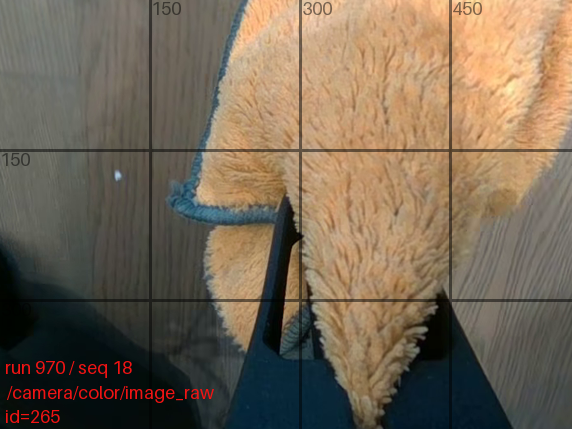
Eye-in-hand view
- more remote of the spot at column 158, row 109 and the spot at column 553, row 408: spot at column 553, row 408
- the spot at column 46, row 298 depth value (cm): 55.3
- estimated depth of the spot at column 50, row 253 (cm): 52.8
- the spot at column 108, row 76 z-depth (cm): 44.9
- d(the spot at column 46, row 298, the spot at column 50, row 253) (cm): 5.8
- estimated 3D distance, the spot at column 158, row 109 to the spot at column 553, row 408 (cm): 52.3
